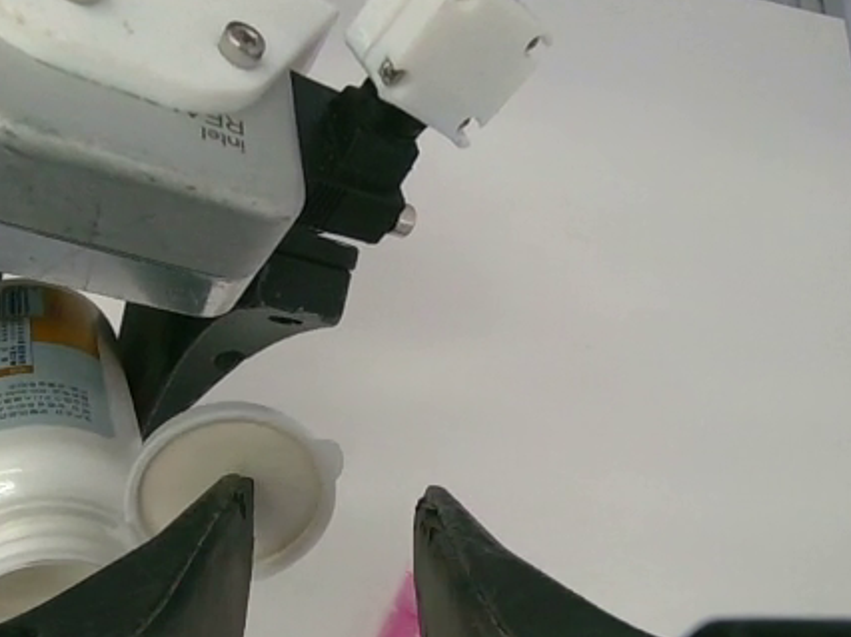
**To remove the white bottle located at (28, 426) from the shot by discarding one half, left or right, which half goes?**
left

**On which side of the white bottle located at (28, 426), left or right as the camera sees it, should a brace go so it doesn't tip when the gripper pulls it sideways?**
right

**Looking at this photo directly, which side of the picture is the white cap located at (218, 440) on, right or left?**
left

